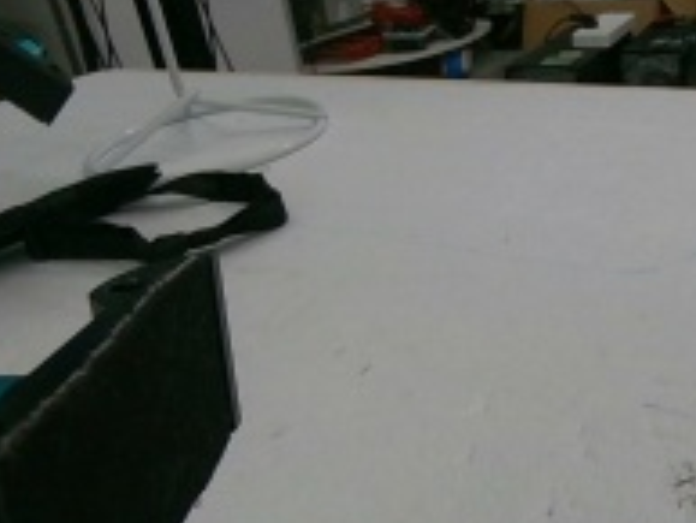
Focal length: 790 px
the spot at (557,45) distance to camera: 168 centimetres
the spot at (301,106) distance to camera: 51 centimetres
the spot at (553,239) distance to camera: 28 centimetres
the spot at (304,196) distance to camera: 37 centimetres
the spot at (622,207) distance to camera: 30 centimetres
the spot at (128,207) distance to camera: 41 centimetres
